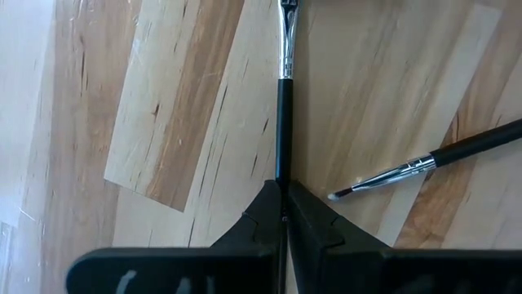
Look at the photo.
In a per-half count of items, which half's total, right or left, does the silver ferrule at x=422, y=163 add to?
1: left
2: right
2
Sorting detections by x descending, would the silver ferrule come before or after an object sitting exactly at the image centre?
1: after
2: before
2
